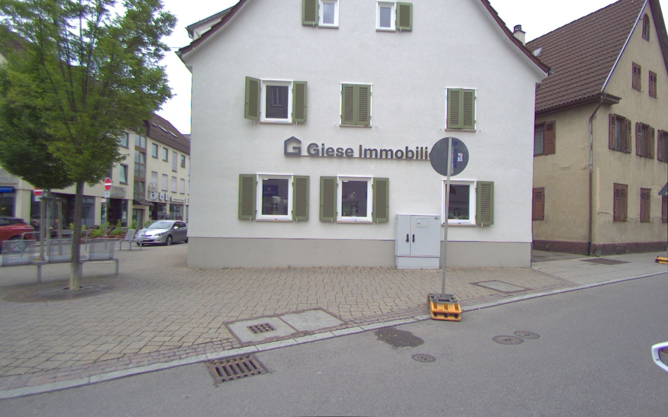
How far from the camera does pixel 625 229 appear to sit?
14.4 m

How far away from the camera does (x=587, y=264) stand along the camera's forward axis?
10.4 metres

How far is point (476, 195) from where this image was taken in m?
9.53

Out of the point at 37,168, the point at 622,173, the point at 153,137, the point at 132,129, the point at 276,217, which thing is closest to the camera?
the point at 132,129

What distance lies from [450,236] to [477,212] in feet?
3.21

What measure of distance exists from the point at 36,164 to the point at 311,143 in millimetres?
8745

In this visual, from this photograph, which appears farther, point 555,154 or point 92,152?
point 555,154

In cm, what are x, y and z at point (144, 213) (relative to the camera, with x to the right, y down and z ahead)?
(-1938, 28, 3463)

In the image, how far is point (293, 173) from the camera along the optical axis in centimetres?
926

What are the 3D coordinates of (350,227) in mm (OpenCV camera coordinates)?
(395, 440, 9419)

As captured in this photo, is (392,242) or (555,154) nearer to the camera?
(392,242)

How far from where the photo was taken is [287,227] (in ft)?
30.6

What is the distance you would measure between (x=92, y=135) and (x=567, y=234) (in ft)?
52.4

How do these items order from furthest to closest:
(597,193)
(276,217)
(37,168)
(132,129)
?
(597,193)
(37,168)
(276,217)
(132,129)

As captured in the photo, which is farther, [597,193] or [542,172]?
[542,172]

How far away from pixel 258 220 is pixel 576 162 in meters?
12.7

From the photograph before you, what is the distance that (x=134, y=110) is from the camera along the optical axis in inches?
261

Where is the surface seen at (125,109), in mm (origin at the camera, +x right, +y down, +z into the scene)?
(-4081, -1888, 6612)

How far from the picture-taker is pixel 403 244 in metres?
9.09

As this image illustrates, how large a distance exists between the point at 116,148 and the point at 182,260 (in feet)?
13.8

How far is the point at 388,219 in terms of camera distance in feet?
31.2

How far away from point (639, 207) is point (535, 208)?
14.9 ft

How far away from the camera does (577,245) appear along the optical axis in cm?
1349
